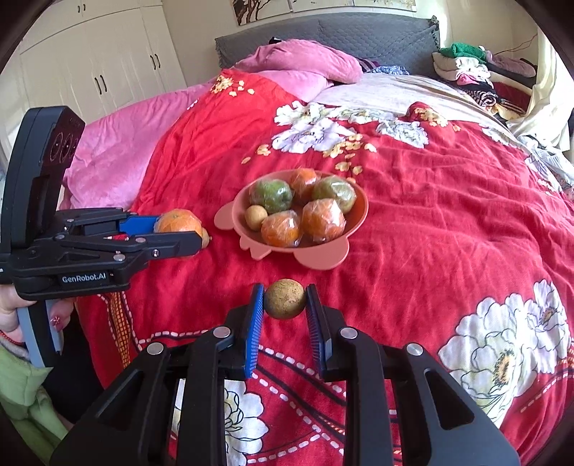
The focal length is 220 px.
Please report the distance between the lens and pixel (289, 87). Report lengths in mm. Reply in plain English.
The distance from the camera to pixel (289, 87) is 534 mm.
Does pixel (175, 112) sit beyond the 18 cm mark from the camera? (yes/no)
Yes.
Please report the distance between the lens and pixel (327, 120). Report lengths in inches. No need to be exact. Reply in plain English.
Pixel (327, 120) lies at roughly 16 in from the camera.
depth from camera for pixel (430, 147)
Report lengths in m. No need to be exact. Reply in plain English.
Pixel (430, 147) appears at a camera distance of 0.30 m.
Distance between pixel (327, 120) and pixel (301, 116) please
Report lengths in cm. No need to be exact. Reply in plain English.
Pixel (327, 120) and pixel (301, 116) are 9 cm apart.
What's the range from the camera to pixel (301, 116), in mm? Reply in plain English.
The distance between the lens and pixel (301, 116) is 478 mm.
